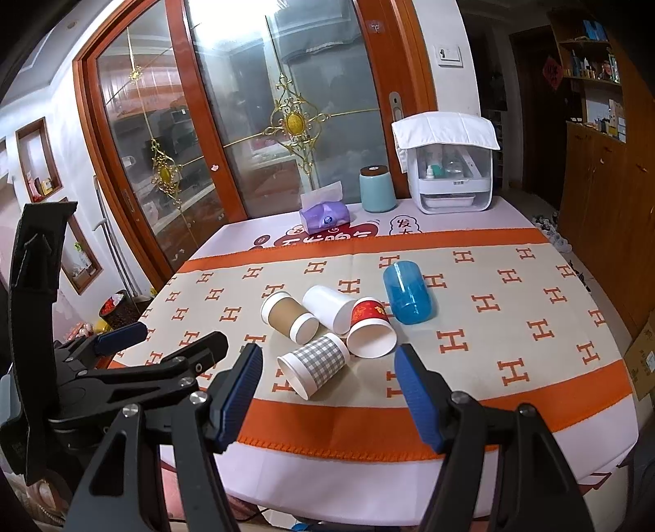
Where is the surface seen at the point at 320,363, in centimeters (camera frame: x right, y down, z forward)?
(-1.0, 10.8, 31.6)

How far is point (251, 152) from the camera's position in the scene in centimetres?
82.0

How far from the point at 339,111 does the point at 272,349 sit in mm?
753

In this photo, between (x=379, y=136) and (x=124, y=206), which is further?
(x=124, y=206)

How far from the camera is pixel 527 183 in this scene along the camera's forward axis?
89.93 inches

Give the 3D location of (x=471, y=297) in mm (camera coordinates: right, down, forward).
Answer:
(263, 30, 407)

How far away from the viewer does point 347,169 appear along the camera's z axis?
83.6 centimetres

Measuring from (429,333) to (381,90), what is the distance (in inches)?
29.10

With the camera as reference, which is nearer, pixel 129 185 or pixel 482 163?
pixel 482 163

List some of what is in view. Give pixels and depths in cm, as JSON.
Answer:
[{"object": "blue plastic cup", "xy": [407, 293], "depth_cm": 38.2}, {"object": "red paper cup", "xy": [371, 332], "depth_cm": 35.0}, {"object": "white cup", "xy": [330, 307], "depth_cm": 39.8}, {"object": "grey checked paper cup", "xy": [317, 364], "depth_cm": 31.3}, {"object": "brown-sleeved paper cup", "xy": [289, 317], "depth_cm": 39.7}]

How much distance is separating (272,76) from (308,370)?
0.896 metres

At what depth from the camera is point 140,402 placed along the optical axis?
74 millimetres

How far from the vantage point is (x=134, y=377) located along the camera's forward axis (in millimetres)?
89

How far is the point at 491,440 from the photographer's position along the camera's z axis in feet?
0.202

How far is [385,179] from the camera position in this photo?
69.6cm

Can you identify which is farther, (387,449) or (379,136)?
(379,136)

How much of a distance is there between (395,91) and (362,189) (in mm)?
362

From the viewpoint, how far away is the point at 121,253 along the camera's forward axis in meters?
1.183
